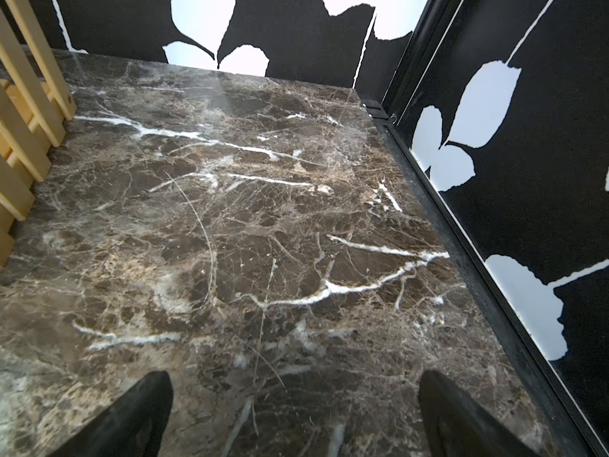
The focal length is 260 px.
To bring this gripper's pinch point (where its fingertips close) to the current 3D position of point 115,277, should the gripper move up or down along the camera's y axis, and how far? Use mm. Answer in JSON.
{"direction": "up", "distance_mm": 23}

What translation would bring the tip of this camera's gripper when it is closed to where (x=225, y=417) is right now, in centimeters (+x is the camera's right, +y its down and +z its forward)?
(-3.8, 4.2, 3.9)

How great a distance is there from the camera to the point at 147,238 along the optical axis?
0.183 meters

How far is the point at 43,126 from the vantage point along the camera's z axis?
0.198m

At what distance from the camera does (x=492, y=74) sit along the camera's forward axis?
310 millimetres

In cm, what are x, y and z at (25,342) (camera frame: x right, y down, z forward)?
(-15.2, 5.8, 12.9)

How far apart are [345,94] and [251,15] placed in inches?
6.29

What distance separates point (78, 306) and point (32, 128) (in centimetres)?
14.7

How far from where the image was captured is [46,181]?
0.191m

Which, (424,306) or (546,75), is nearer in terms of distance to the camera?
(424,306)

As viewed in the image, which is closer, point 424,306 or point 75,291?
point 75,291

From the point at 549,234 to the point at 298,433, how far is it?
286 mm

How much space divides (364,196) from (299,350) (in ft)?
0.526

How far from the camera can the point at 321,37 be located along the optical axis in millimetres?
367

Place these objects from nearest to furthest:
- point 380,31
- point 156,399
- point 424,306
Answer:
point 156,399, point 424,306, point 380,31

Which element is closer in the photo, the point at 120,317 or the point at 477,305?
the point at 120,317

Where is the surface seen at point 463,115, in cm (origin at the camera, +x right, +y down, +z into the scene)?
(20.4, -13.5, 34.4)

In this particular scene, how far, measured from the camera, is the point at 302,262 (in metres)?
0.203

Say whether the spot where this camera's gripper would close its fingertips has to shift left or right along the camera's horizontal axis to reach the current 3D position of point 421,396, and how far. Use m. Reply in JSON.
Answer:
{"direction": "right", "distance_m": 0.046}

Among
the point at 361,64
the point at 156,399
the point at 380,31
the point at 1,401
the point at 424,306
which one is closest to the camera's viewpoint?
the point at 156,399

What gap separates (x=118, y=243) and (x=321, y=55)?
359 mm

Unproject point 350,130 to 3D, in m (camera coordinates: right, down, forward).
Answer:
(0.058, -0.118, 0.339)

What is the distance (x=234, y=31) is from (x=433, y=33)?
0.276 metres

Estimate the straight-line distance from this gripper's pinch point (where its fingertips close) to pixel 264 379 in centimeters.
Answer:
6.5

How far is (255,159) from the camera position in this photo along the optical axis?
26.4 cm

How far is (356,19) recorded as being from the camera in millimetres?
360

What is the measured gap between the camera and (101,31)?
12.17 inches
